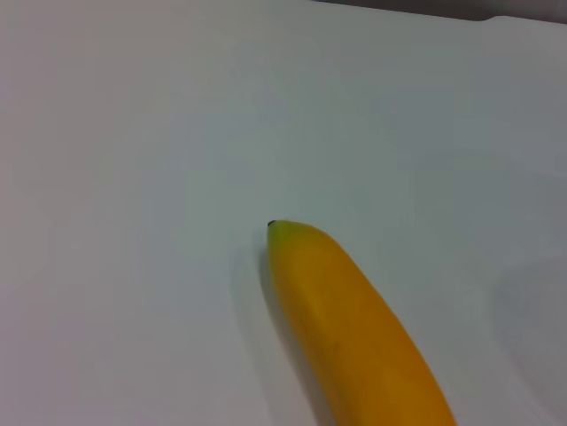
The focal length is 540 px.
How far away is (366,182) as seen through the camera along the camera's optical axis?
32.9 cm

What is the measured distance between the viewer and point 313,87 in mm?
396

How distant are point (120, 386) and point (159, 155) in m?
0.14

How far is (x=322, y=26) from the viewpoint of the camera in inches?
18.56

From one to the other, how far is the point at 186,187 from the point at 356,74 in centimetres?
19.6

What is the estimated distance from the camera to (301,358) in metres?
0.23

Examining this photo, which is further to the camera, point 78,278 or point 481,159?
point 481,159

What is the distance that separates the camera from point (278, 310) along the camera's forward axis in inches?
9.70

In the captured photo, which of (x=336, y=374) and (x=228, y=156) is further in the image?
(x=228, y=156)

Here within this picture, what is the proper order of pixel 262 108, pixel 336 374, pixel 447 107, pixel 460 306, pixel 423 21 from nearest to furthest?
pixel 336 374 < pixel 460 306 < pixel 262 108 < pixel 447 107 < pixel 423 21

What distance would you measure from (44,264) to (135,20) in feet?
0.77

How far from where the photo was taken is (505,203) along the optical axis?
1.128 feet

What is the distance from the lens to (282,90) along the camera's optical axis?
0.38 m

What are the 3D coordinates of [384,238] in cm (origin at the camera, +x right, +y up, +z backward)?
(5.9, -1.3, -29.7)

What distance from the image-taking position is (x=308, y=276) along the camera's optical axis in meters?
0.21

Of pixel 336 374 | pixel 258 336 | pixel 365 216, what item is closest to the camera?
pixel 336 374

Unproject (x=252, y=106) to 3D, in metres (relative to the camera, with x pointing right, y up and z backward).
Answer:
(-0.017, 0.073, -0.362)

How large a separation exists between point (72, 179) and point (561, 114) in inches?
15.13

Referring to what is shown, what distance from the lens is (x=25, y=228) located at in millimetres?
251

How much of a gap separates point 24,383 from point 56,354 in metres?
0.01

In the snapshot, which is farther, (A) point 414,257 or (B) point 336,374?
(A) point 414,257

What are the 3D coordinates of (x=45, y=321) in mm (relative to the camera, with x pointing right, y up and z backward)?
(-93, -43, -219)

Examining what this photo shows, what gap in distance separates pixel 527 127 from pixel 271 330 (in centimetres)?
29.3
